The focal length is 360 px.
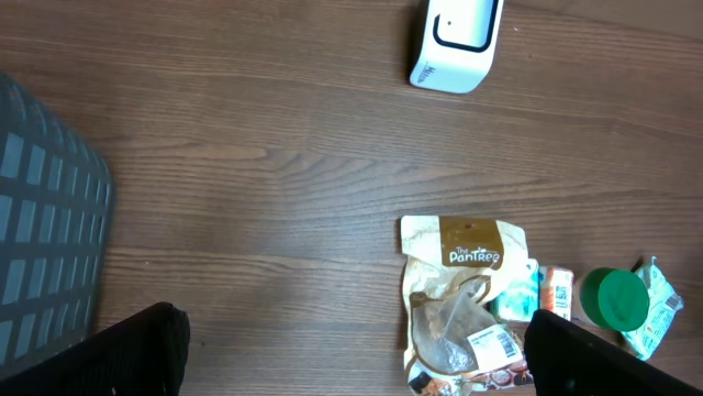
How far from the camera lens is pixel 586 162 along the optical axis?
0.500 meters

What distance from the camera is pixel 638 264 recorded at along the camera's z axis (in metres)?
0.490

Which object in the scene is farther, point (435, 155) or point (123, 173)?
point (435, 155)

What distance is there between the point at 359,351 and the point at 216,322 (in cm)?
16.1

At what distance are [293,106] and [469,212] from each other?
258mm

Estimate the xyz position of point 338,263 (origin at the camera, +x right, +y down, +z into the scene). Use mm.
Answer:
(-16, 74, 416)

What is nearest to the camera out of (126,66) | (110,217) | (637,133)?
(110,217)

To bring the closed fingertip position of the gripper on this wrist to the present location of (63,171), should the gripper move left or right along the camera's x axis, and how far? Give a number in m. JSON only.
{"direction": "left", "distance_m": 0.213}

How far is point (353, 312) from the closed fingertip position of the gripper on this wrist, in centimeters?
33.0

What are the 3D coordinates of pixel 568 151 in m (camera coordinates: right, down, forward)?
(0.303, -0.068, 0.497)

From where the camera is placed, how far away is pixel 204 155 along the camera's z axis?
1.337 ft

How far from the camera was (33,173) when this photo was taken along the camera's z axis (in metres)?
0.224

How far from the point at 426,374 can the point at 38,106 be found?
40.4cm

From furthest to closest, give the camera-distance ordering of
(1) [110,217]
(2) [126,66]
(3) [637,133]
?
(3) [637,133] → (2) [126,66] → (1) [110,217]

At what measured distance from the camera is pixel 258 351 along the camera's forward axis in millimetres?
387

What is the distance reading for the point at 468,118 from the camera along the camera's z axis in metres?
0.476

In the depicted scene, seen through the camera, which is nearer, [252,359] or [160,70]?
[252,359]

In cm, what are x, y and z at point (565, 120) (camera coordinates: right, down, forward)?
(30.2, -11.2, 50.4)

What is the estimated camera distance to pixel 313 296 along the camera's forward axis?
40.5 cm

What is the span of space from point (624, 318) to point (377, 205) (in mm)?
293

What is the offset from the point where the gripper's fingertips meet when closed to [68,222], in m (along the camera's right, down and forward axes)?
(-0.223, -0.015, 0.183)

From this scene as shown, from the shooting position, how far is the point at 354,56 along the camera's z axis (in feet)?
1.509

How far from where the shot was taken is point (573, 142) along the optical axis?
501 mm

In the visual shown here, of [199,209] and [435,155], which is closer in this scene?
[199,209]

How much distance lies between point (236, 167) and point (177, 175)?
65 mm

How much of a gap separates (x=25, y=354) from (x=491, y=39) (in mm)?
513

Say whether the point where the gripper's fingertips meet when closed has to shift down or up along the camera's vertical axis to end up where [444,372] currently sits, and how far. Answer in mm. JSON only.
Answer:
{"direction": "down", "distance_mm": 145}
